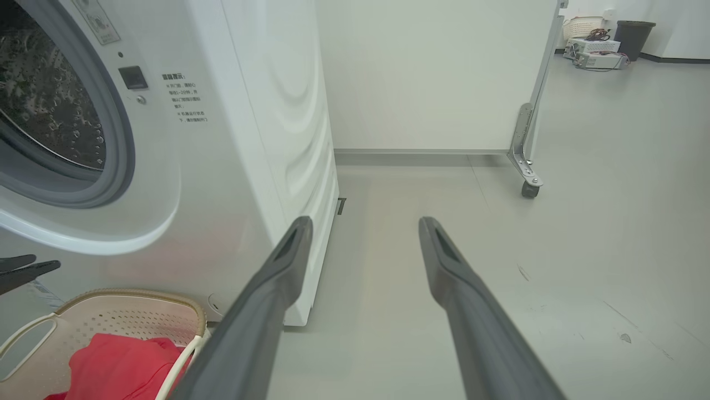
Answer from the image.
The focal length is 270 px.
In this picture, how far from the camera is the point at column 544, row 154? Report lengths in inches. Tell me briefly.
Roughly 40.6in from the viewpoint.
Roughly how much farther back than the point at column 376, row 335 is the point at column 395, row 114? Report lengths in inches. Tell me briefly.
The point at column 395, row 114 is farther by 12.9in.
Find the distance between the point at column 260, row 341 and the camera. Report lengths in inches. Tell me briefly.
Maybe 2.5in.
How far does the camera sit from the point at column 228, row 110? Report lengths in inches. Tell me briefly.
10.6in, roughly.
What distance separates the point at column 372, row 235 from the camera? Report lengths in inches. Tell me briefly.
Its depth is about 29.8in.
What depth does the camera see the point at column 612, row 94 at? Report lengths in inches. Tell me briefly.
Looks like 61.4in.
